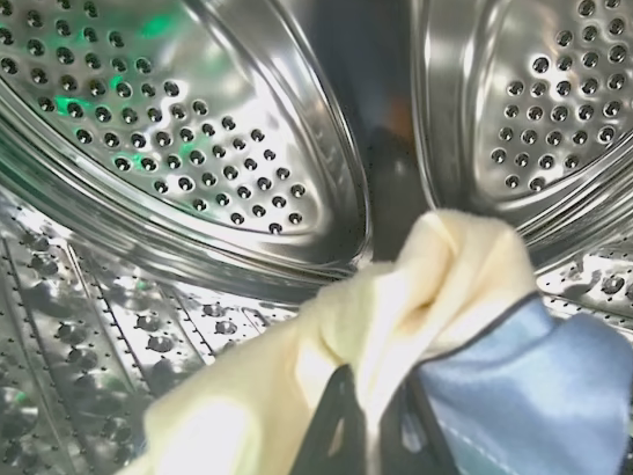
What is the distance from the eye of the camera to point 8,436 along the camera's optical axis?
0.856 feet

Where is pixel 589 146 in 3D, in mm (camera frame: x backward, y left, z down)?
(-365, -182, -61)

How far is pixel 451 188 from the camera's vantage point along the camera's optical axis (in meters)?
0.380

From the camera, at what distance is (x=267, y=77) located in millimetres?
358

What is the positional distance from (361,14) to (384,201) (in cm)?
12.1

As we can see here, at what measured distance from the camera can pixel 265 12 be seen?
337 millimetres

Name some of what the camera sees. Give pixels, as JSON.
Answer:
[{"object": "perforated steel drum", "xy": [115, 106]}]

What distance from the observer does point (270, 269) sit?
0.407m

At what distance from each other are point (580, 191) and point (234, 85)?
242 millimetres

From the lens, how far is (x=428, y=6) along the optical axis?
319mm

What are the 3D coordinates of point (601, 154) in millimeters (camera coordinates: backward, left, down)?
(-367, -192, -56)

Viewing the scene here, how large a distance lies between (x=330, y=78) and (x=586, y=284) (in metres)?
0.214

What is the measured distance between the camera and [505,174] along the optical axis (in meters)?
0.385

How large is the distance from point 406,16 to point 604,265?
20.3 cm

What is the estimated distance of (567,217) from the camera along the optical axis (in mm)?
394
